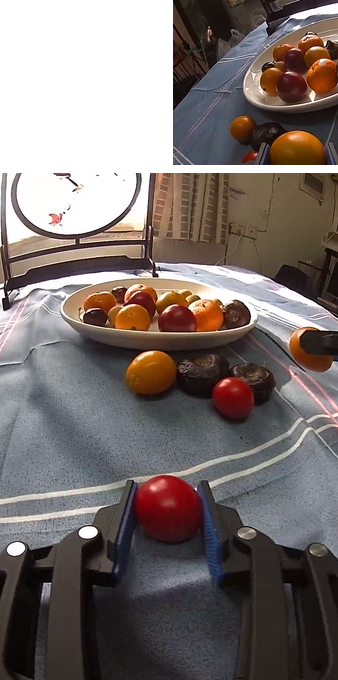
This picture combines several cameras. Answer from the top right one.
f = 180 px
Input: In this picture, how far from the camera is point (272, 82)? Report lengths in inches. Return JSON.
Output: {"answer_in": 10.4}
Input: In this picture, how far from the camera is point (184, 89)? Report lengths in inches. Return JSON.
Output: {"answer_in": 121.8}
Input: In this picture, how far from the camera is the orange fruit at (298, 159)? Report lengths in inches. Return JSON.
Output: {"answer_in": 3.9}
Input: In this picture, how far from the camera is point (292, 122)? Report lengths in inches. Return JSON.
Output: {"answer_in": 8.6}
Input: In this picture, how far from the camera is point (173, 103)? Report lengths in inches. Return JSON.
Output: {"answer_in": 123.2}
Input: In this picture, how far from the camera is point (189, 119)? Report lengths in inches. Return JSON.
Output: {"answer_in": 15.8}
